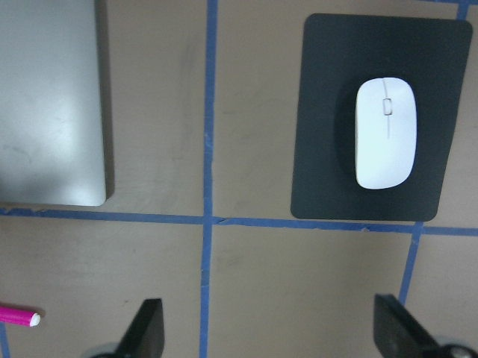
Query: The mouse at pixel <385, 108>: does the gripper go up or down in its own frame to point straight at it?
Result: up
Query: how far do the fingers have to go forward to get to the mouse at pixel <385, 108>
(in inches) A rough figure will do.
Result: 7 in
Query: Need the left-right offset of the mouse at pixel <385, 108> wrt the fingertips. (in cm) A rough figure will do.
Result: 13 cm right
